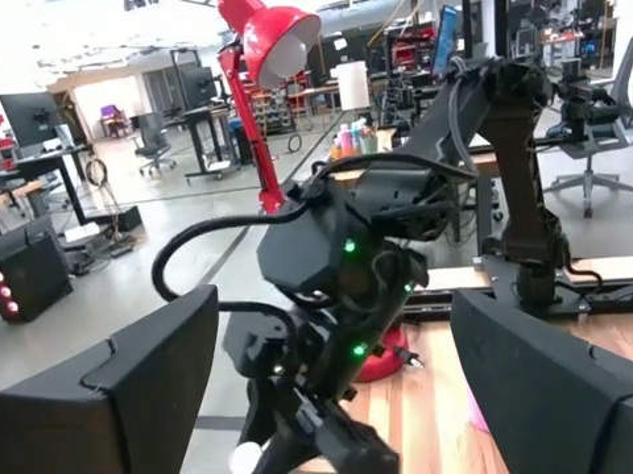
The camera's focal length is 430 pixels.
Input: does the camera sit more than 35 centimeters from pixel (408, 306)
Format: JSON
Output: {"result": true}
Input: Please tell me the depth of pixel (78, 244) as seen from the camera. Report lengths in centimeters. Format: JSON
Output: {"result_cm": 387.9}
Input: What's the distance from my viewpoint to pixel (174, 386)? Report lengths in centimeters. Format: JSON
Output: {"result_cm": 7.6}
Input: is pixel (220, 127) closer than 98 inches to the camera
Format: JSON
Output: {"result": false}
